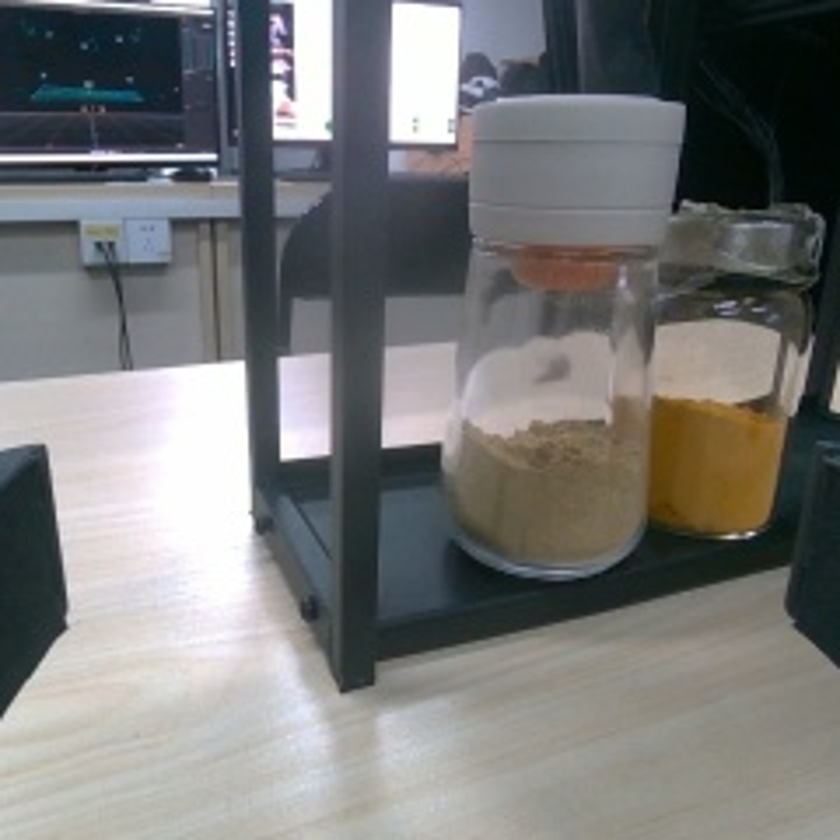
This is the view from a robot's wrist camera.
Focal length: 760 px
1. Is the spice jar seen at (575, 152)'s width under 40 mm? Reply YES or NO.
NO
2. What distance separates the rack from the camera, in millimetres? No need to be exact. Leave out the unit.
259
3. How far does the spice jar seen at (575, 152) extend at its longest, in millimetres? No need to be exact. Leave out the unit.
149
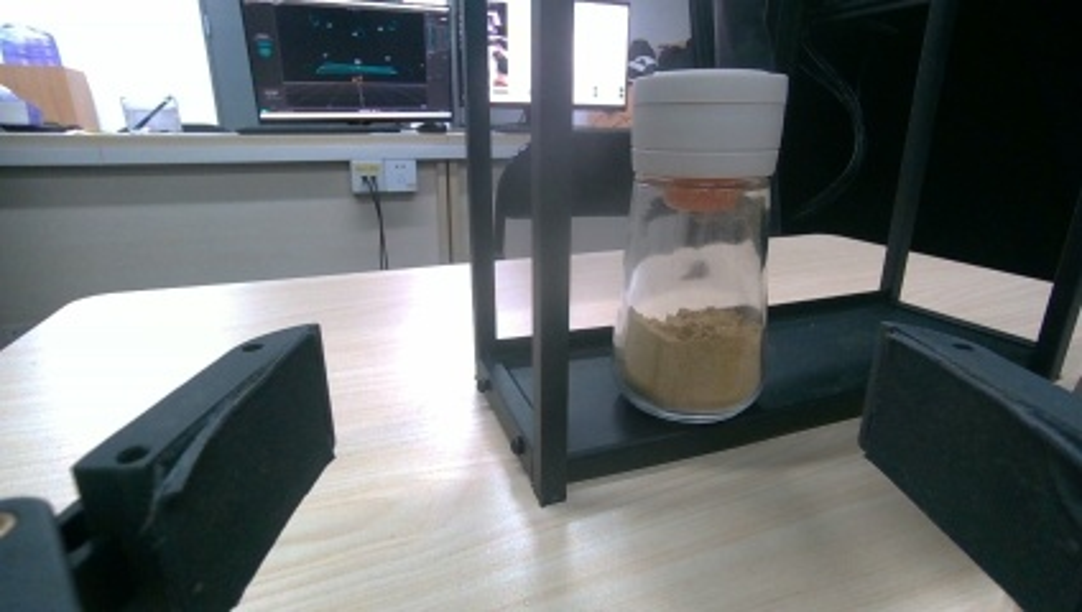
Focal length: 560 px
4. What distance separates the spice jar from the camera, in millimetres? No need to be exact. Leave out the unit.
244
